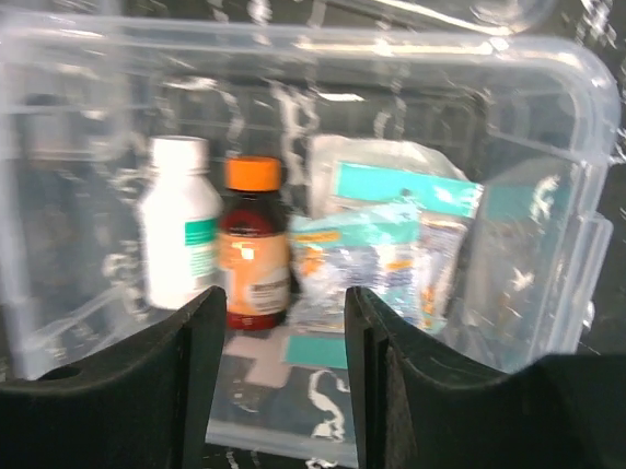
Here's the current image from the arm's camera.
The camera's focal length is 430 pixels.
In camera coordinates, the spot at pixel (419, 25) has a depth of 23.7 centimetres.
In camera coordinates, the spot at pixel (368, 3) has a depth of 23.7 centimetres.
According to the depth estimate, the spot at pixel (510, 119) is 21.2 centimetres from the camera.
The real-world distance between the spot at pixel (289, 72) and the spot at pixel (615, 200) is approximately 20.2 centimetres.
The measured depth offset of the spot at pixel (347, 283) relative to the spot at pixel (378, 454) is 14.7 centimetres.
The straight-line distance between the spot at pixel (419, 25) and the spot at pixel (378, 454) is 22.2 centimetres.
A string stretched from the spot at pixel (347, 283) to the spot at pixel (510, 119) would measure 11.7 centimetres.
